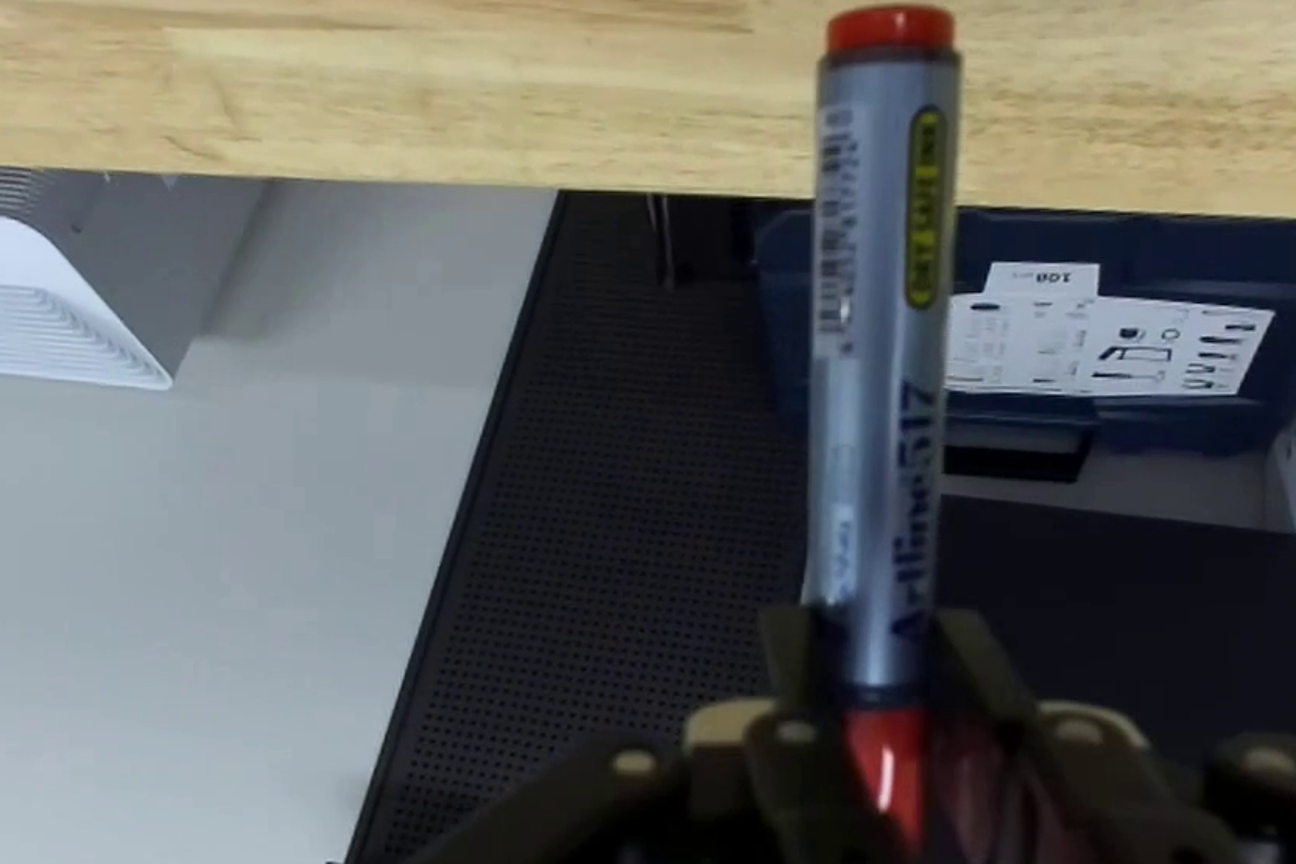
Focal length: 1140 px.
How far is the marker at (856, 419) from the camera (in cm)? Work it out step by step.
Actual span: about 1.8 cm
Endpoints: (808, 417), (942, 423)
Apparent span = sqrt((942 - 808)^2 + (423 - 417)^2) = 134 px
Distance from the camera = focal length * actual span / apparent span = 1140 * 1.8 / 134 = 15.3 cm
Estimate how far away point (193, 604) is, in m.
1.043
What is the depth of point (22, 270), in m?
0.943
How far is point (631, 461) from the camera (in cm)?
100.8
